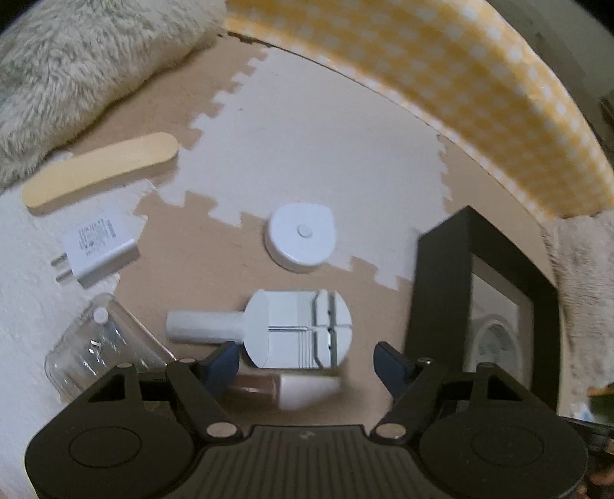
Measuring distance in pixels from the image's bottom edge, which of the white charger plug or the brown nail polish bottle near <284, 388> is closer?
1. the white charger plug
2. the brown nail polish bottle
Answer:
2
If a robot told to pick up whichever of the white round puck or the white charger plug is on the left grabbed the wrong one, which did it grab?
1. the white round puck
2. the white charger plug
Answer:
1
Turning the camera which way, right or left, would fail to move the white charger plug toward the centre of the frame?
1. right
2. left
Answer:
1
